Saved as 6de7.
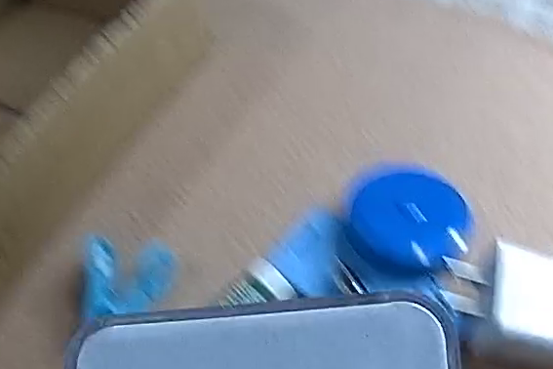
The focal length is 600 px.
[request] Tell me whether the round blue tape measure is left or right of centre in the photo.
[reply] right
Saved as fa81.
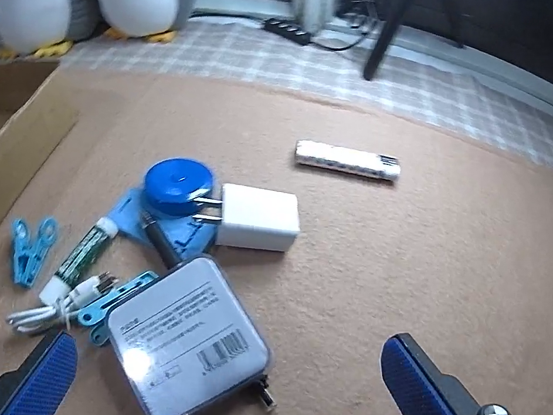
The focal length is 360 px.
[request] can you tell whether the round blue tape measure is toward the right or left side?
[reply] left
